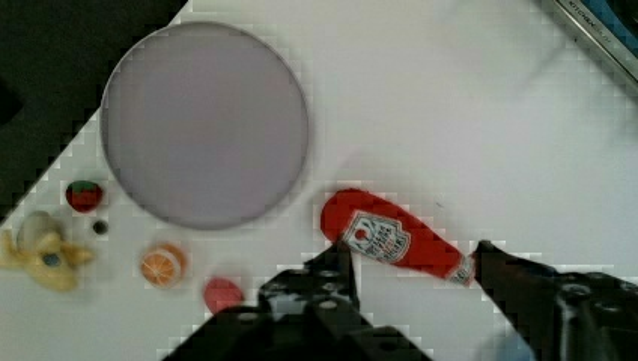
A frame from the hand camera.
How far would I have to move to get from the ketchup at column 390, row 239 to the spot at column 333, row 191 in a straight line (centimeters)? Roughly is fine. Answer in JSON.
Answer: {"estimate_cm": 9}
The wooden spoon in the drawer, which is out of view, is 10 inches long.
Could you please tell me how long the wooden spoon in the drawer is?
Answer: 10 inches
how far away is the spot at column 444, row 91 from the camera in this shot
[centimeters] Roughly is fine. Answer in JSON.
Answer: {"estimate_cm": 57}
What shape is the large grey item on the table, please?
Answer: Round, like a disc
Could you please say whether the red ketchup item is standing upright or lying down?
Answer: Lying down
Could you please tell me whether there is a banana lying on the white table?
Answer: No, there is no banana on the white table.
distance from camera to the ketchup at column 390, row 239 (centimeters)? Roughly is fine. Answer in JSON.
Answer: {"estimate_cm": 53}
